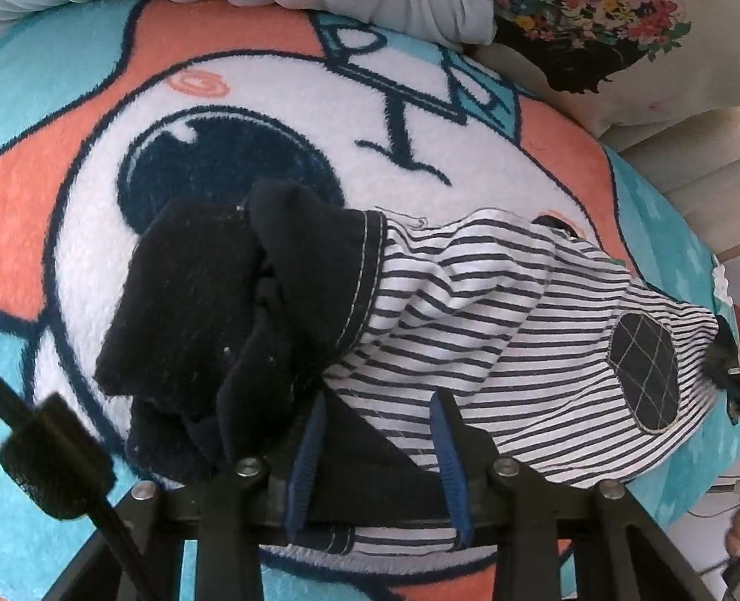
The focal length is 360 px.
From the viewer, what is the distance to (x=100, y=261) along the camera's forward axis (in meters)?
0.106

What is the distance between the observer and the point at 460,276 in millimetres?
114

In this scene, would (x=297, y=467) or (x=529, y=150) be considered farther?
(x=529, y=150)

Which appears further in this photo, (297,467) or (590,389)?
(590,389)

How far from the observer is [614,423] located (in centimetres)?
15.1

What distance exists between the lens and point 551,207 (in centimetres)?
21.3

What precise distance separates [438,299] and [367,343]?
0.027 meters

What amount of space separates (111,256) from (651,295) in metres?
0.326

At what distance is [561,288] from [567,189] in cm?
11.6

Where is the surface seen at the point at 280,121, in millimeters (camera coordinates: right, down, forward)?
(-44, -88, 156)

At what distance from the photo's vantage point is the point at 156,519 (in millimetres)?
55

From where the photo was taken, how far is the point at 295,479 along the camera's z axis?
7.3 cm

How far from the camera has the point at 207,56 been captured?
0.153m

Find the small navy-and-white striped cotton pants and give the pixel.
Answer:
[497, 333]

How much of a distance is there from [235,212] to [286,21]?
0.184 meters

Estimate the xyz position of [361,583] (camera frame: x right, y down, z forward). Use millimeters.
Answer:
(-4, 108, 106)

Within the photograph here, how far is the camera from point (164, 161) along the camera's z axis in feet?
0.420

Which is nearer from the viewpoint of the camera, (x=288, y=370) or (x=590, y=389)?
(x=288, y=370)
